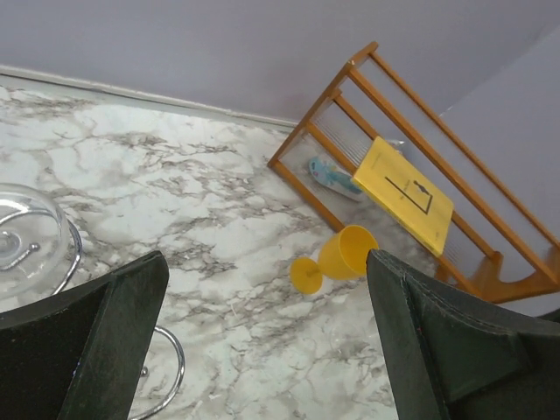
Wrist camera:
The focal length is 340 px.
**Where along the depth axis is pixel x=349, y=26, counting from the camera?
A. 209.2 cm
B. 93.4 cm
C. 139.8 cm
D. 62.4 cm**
D

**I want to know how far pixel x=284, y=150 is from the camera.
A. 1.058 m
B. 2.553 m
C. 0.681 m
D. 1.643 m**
C

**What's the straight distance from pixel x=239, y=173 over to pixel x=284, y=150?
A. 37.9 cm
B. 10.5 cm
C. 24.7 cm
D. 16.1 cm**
B

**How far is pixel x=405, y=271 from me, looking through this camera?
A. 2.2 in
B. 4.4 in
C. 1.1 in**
B

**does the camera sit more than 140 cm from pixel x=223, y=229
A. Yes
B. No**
B

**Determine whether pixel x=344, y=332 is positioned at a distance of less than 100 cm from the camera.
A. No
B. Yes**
B

